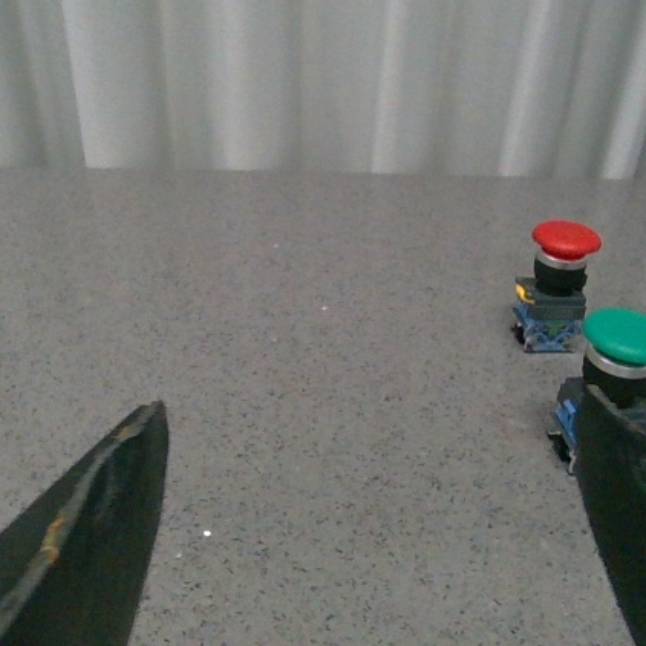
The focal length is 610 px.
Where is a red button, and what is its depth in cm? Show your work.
Position in the image: (568, 241)
Edges: (536, 241), (600, 241)
Apparent span = 600 - 536 = 64 px
True span ≈ 3.6 cm
Distance from the camera = focal length · true span / apparent span = 610 · 3.6 / 64 = 34.3 cm
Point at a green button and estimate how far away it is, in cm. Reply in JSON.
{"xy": [632, 339], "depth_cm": 26.3}
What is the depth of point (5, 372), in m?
0.356
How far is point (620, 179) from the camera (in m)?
0.675
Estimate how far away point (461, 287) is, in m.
0.454
